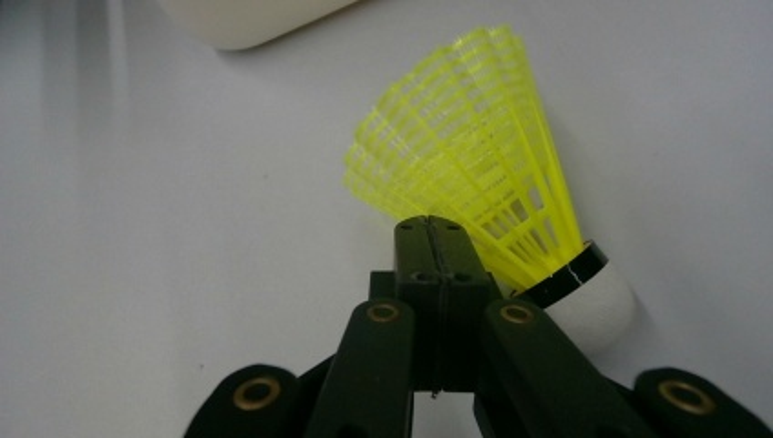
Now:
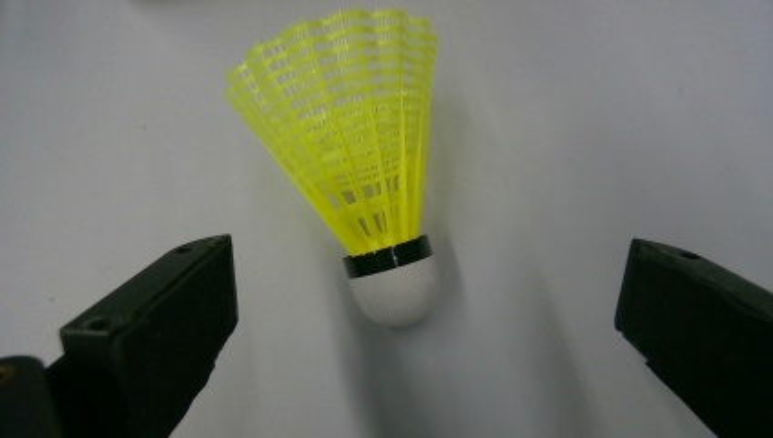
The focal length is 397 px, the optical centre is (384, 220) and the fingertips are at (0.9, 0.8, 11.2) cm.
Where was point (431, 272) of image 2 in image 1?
[618, 280]
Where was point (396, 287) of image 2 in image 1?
[597, 303]
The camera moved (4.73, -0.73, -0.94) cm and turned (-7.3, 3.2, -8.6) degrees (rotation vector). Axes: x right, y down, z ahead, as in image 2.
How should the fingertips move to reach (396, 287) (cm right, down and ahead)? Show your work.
Match in image 1: (597, 303)
Lens distortion: small
With the camera's turn undone = (597, 303) rotated by (7.3, -3.2, 8.6) degrees = (555, 278)
Disparity in x = 555 - 396 = 159 px
Pixels from centre = 555 - 384 = 171 px
Depth = (focal length * move right - pixels from centre * move ahead) / disparity = (397 * 4.73 - 171 * (-0.94)) / 159 = (1877.81 - (-160.74)) / 159 = 2038.55 / 159 = 12.8 cm
Right of the camera = (x - centre x) * depth / focal length = (396 - 384) * 12.8 / 397 = 0.4 cm
Down from the camera = (y - centre y) * depth / focal length = (287 - 220) * 12.8 / 397 = 2.2 cm
Offset = (right, down, depth) - fingertips = (0.4, 2.2, 12.8) - (0.9, 0.8, 11.2) = (-0.5, 1.4, 1.6) cm
If I closed now, would that point be between the fingertips? maybe
